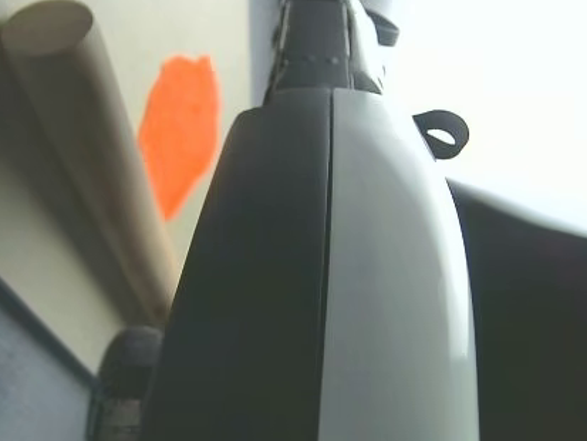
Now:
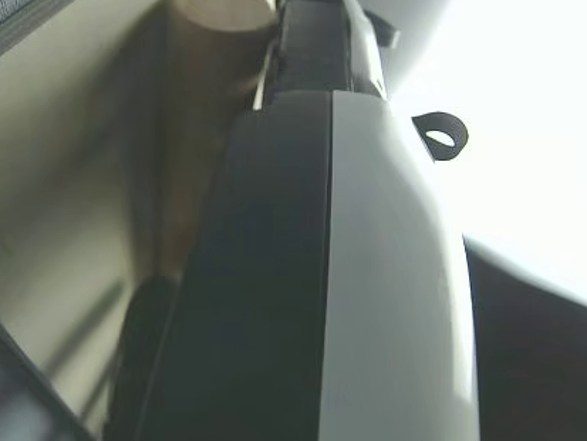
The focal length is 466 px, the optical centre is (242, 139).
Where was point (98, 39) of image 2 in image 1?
[9, 10]
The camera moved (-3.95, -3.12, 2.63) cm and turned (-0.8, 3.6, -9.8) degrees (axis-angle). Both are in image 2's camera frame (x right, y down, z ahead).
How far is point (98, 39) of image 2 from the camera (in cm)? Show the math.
Match in image 1: (9, 10)
Lens distortion: small
Corrected for the turn = (9, 10) rotated by (0.8, -3.6, 9.8) degrees = (-3, -43)
Parallax in x = -3 - 98 = -101 px
Pixels from centre = -3 - 242 = -245 px
Depth = (focal length * move right - pixels from centre * move ahead) / parallax = (466 * (-3.95) - (-245) * 2.63) / (-101) = (-1840.7 - (-644.35)) / (-101) = -1196.35 / (-101) = 11.8 cm
